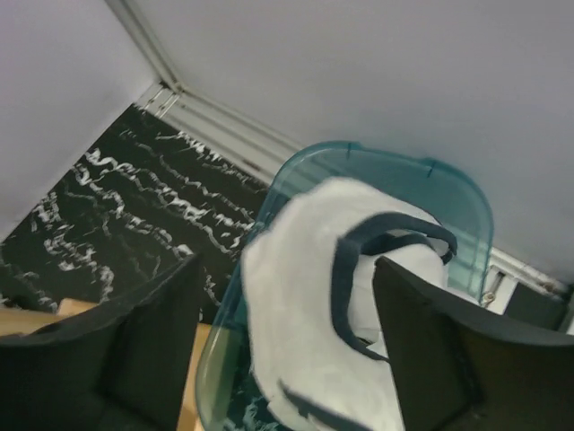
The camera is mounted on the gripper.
Checking the spot at pixel column 108, row 42 against the teal bin near column 449, row 194, the farther from the camera turns out to be the spot at pixel column 108, row 42.
From the viewpoint of this photo, the spot at pixel column 114, row 172 is 23.1 in away.
Between the spot at pixel column 15, row 173 and the spot at pixel column 519, row 404, the nearer to the camera turns out to be the spot at pixel column 519, row 404.
Looking through the camera, the spot at pixel column 440, row 199 is about 16.2 in away.
